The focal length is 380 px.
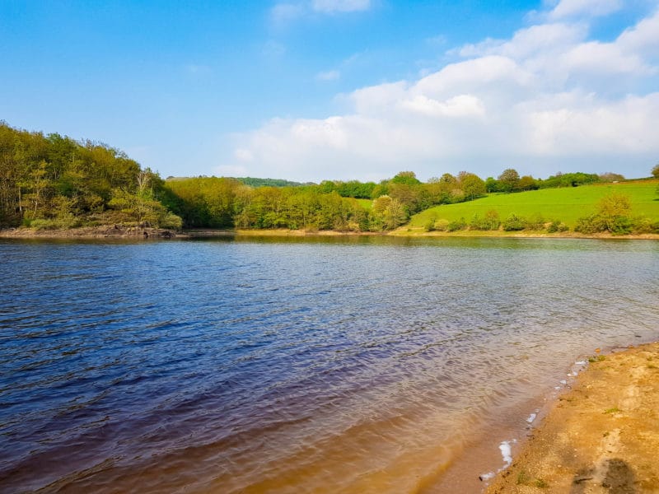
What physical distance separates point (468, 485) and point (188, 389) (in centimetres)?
734

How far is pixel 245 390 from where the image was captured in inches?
416

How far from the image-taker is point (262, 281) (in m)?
29.5

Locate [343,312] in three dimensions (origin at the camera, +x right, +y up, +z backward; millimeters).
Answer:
(732, -3528, -20453)

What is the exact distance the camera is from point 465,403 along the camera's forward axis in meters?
10.3

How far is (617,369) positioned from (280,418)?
1107 cm

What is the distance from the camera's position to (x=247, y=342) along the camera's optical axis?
48.4 ft

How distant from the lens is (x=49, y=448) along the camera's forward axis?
757 cm

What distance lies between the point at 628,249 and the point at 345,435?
255 feet

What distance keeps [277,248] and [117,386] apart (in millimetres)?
57423

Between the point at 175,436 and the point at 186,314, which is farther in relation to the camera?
the point at 186,314

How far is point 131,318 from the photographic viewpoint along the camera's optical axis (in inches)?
700

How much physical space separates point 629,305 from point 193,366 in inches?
1022

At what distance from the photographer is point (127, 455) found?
7402mm

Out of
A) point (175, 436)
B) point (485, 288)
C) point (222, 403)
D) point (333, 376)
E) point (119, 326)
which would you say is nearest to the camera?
point (175, 436)

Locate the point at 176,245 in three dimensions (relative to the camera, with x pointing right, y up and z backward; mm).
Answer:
(-27395, 222, -68062)

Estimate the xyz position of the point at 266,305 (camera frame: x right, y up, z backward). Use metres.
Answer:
(-3.52, -3.29, -21.19)

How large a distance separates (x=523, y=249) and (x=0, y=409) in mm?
73445

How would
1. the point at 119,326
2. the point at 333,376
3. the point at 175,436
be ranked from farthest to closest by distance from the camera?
the point at 119,326 → the point at 333,376 → the point at 175,436

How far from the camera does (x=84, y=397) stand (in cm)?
982

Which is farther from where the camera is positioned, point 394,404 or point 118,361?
point 118,361

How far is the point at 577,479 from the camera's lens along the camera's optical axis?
6.62m

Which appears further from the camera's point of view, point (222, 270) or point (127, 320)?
point (222, 270)
